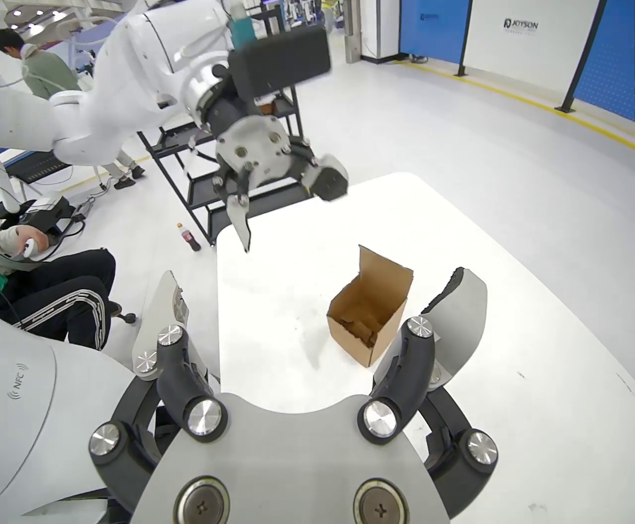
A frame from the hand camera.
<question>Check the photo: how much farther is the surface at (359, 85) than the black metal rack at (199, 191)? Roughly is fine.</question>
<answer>1.6 metres</answer>
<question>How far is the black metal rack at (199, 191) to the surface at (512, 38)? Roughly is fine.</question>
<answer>3.4 metres</answer>
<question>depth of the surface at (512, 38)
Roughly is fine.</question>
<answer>2.0 metres</answer>
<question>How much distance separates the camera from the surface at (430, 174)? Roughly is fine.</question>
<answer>1.7 metres</answer>
